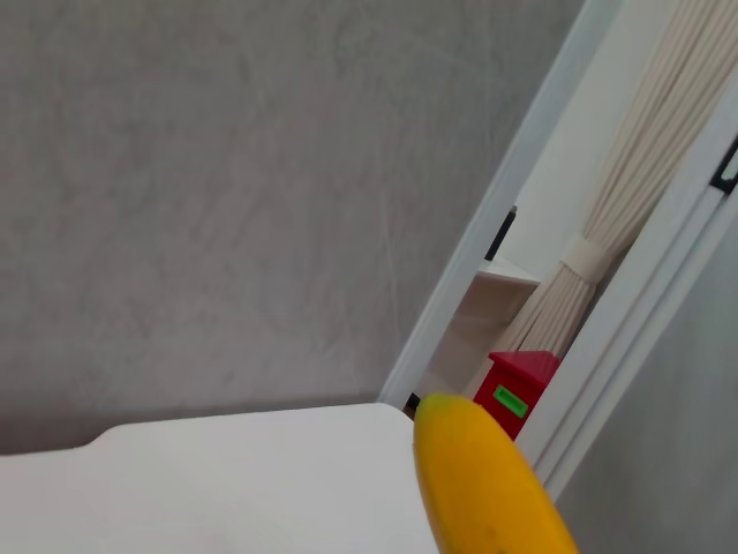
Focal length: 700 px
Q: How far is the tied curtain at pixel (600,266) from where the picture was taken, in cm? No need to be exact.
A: 201 cm
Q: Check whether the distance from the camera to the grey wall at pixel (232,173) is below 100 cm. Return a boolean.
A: true
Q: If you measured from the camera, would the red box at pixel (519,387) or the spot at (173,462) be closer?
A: the spot at (173,462)
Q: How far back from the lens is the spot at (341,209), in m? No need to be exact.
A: 0.64 m
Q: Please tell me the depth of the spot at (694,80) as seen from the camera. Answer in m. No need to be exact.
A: 1.80 m
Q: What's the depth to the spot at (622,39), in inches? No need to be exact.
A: 79 in
